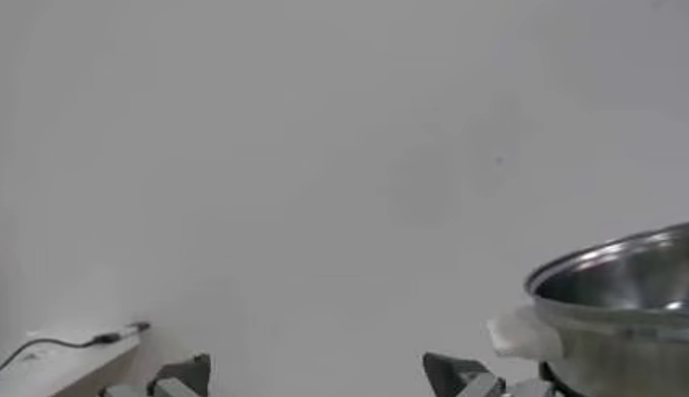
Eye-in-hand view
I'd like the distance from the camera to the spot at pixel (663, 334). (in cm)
about 29.9 centimetres
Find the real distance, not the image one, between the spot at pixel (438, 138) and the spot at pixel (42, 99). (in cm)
about 60.6 centimetres
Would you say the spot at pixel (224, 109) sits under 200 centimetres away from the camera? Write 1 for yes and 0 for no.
1
